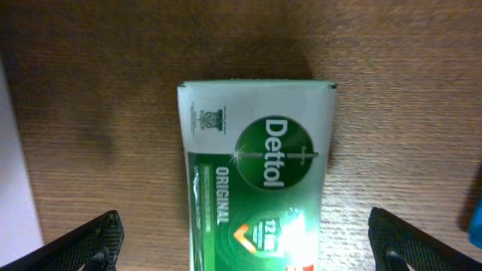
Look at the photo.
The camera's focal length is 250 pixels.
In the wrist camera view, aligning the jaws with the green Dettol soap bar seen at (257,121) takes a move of 1 centimetre right and 4 centimetres up.
